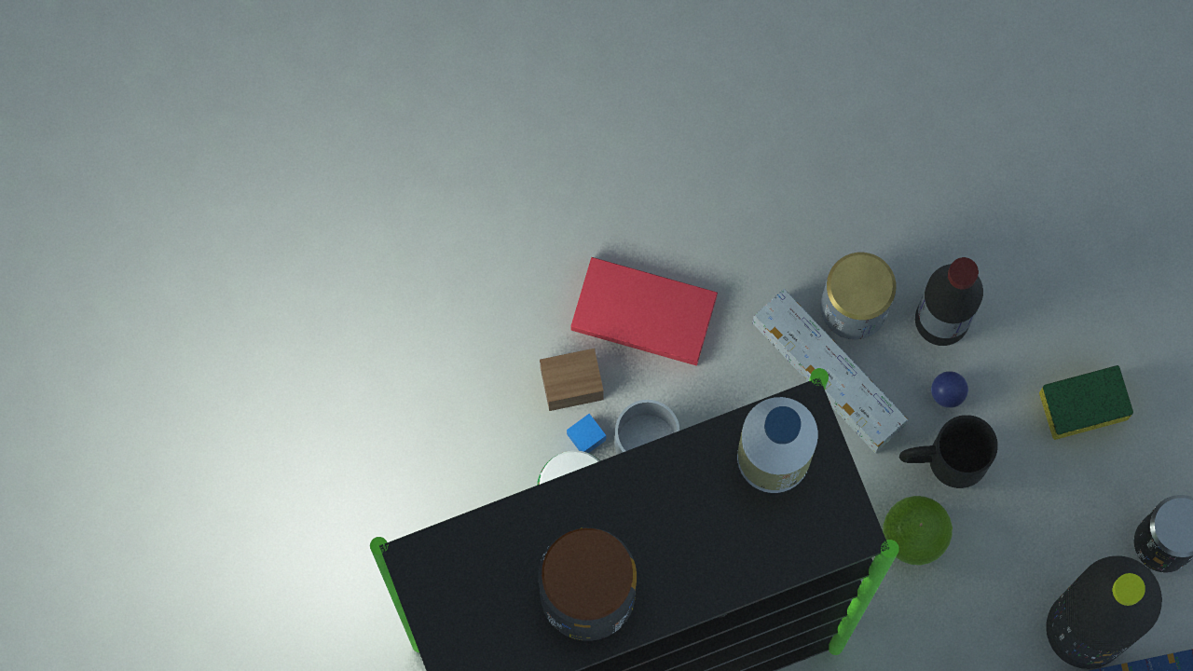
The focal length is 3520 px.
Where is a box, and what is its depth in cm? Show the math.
Position in the image: (644, 311)
Opposite edges: (581, 293), (706, 328)
Size in the image = √((706 − 581)² + (328 − 293)²) = 130 px
Real size ≈ 14.2 cm
Distance = focal length × real size ÷ size in the image = 3520 × 14.2 ÷ 130 = 384.5 cm
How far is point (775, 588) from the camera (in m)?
3.065
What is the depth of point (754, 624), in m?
3.341
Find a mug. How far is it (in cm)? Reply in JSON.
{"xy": [958, 451], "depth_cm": 381.3}
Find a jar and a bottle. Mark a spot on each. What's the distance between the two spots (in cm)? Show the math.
Jar: at (587, 583), depth ≈ 293.2 cm
Bottle: at (1103, 612), depth ≈ 351.4 cm
Offset across the image ≈ 51.8 cm
Depth offset = 351.4 − 293.2 = 58.2 cm
Distance = √(offset across the image² + depth offset²) = √(51.8² + 58.2²) = 77.9 cm
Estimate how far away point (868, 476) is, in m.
3.811
